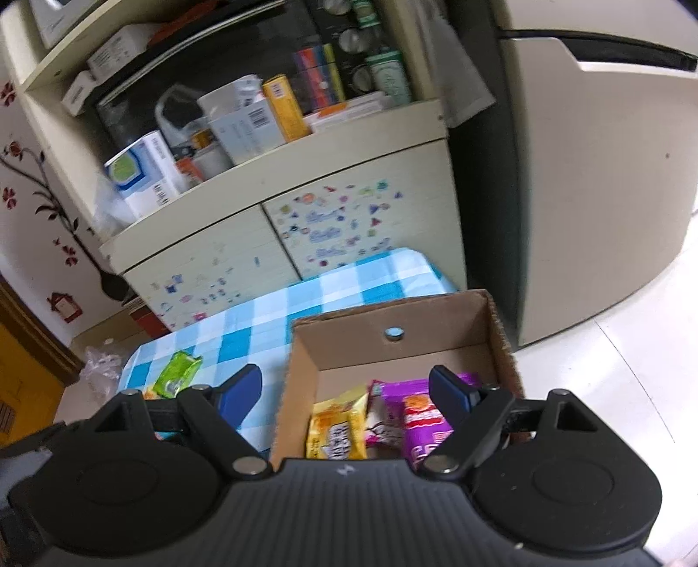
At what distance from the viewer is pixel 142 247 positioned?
0.417 metres

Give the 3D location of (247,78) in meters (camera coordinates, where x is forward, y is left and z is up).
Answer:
(0.288, 0.106, 0.234)

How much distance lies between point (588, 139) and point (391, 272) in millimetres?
339

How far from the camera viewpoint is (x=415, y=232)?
47.9 centimetres

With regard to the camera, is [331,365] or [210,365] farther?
[210,365]

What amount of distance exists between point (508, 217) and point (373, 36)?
33.4 centimetres

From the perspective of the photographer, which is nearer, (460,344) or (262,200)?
(460,344)

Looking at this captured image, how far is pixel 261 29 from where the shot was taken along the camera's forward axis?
0.329 metres

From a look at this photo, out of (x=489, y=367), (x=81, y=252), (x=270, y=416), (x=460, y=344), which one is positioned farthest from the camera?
(x=81, y=252)

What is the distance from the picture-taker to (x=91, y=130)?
38.2cm

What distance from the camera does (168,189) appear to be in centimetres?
40.0

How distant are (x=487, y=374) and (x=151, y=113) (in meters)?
0.576

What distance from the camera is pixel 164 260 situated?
0.439 metres

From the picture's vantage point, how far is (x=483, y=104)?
360 mm

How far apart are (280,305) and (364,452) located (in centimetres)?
28.3

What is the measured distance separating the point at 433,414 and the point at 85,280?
1.270 meters

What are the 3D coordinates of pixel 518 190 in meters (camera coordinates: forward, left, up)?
(0.389, -0.241, 0.142)

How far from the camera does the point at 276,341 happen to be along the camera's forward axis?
0.427 metres

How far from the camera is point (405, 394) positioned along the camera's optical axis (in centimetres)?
25.7

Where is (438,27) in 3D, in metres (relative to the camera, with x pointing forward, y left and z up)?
(0.306, -0.123, 0.348)

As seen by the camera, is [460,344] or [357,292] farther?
[357,292]

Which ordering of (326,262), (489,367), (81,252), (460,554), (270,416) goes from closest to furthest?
(460,554)
(489,367)
(270,416)
(326,262)
(81,252)

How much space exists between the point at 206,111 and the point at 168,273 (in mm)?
255
